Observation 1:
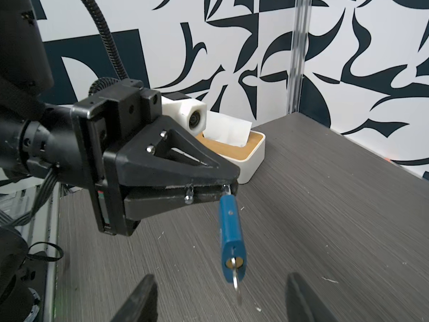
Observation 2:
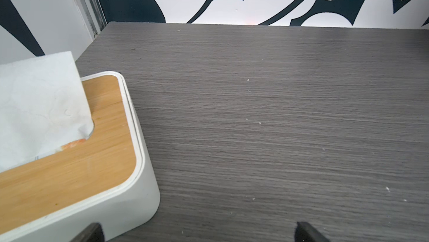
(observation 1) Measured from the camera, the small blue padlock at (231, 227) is 136 mm away.
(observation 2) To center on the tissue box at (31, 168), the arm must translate left.
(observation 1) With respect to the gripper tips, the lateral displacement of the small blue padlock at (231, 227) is 6 mm right.
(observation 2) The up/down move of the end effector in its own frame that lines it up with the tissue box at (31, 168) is 3 mm up.
